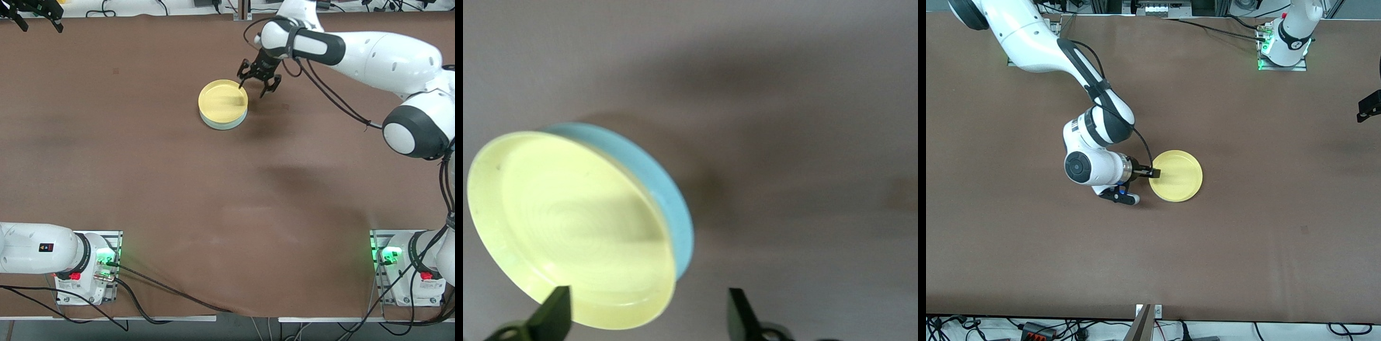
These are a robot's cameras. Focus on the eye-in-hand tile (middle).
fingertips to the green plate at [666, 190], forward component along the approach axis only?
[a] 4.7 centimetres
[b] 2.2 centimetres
[a] 4.7 centimetres
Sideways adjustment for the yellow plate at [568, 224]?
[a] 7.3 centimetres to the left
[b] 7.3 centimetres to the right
[a] 7.3 centimetres to the left
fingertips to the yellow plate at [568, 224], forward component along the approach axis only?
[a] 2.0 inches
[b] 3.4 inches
[b] 3.4 inches
